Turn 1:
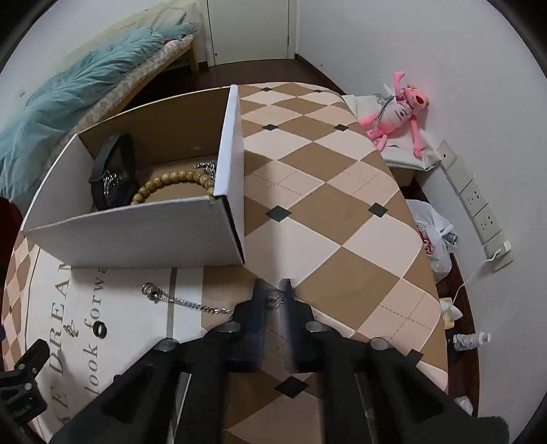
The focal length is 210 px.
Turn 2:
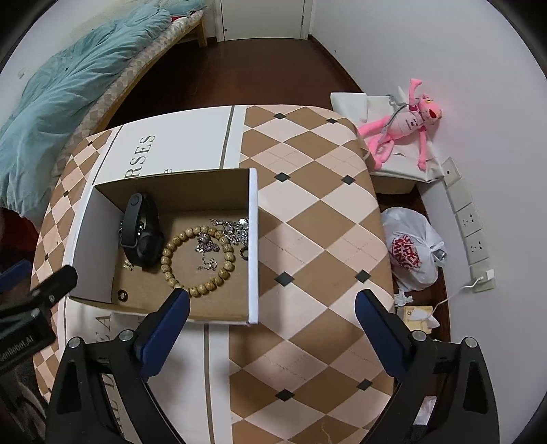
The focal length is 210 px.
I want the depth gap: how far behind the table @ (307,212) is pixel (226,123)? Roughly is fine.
0.05 m
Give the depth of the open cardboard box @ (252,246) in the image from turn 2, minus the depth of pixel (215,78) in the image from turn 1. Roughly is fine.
-1.28 m
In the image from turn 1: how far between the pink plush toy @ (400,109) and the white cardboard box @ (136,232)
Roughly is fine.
0.81 m
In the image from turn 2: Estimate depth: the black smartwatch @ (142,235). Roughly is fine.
0.18 m
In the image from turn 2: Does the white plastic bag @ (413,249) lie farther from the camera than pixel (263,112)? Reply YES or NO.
YES
